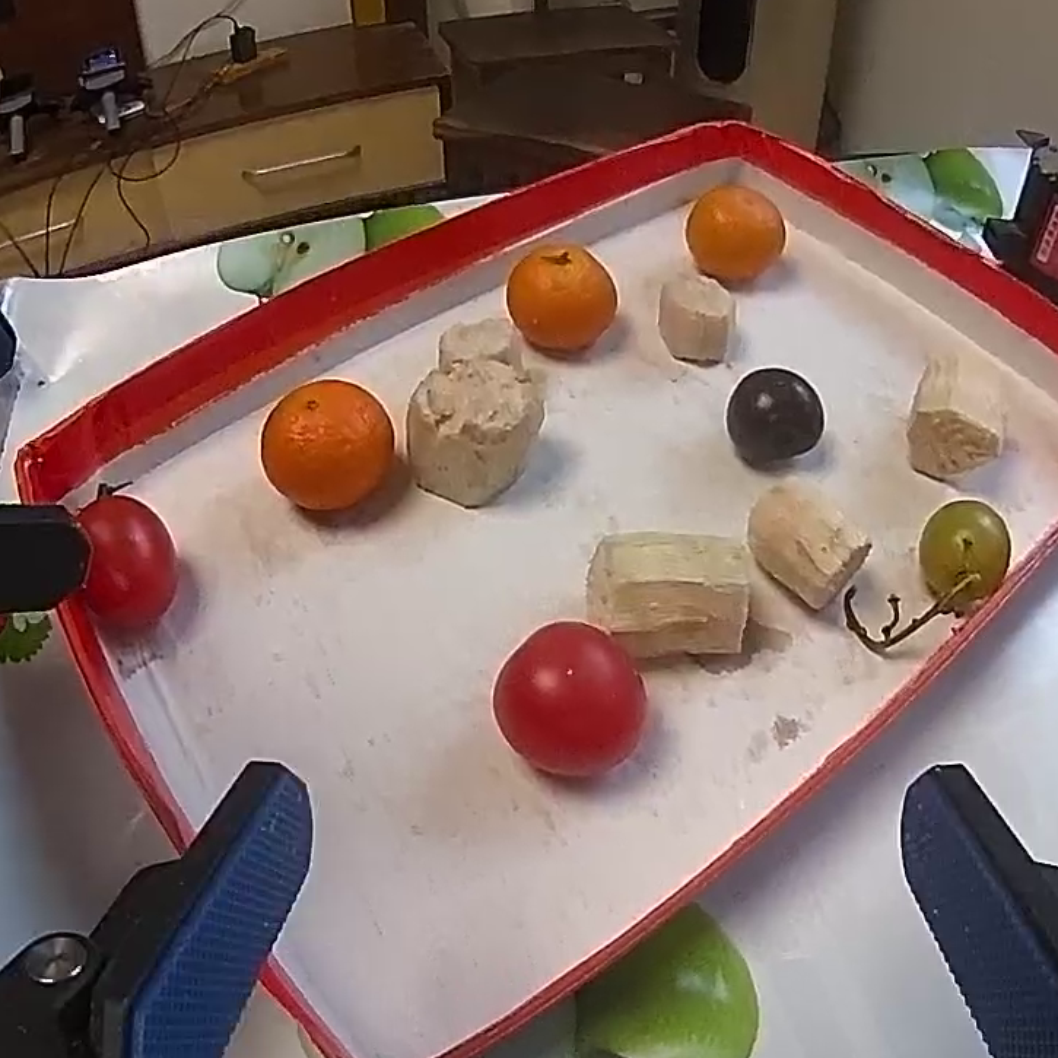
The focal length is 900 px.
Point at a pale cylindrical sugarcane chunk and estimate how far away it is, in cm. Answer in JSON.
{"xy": [663, 591], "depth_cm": 20.1}
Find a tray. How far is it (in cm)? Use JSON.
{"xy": [469, 889], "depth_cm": 17.7}
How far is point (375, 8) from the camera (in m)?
1.741
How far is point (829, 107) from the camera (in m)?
2.073
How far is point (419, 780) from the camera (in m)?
0.193
